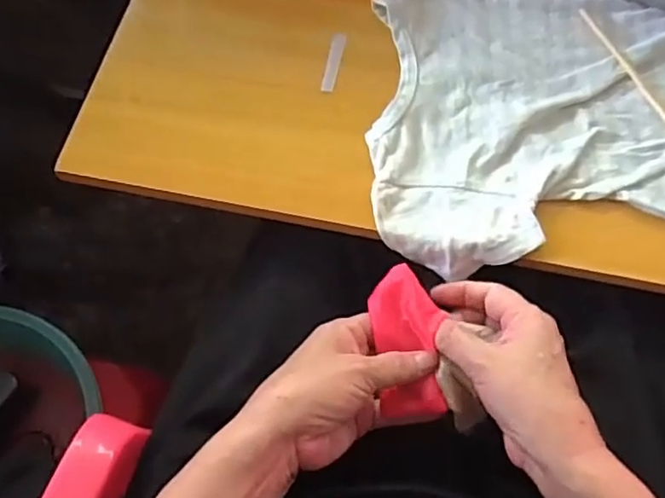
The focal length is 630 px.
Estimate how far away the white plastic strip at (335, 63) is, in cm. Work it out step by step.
Opposite edges: (341, 33), (326, 92)
Real size ≈ 4.9 cm
Size in the image = √((341 - 326)² + (92 - 33)²) = 61 px
Distance = focal length · real size / size in the image = 630 · 4.9 / 61 = 50.6 cm
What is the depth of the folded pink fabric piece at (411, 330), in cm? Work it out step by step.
Opposite edges: (400, 263), (418, 416)
Real size ≈ 10.0 cm
Size in the image = √((418 - 400)² + (416 - 263)²) = 154 px
Distance = focal length · real size / size in the image = 630 · 10.0 / 154 = 40.9 cm
